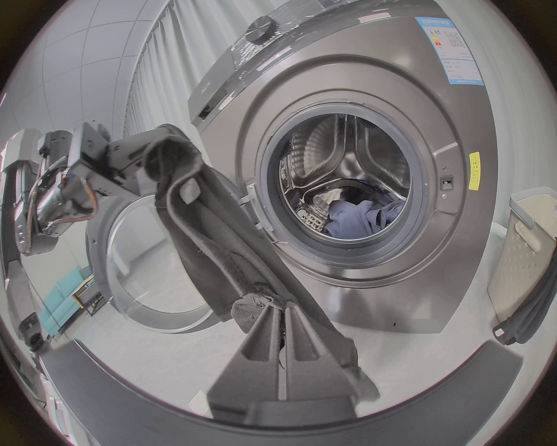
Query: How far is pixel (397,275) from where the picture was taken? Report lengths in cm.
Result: Somewhere near 26.2 cm.
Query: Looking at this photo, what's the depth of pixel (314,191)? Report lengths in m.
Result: Somewhere near 0.608 m.
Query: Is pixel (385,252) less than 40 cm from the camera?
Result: yep
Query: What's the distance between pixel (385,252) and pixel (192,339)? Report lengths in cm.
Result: Looks like 89.9 cm.
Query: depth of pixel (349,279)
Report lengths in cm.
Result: Close to 34.3 cm.
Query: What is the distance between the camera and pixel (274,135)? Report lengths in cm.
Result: The camera is 26.2 cm from pixel (274,135).
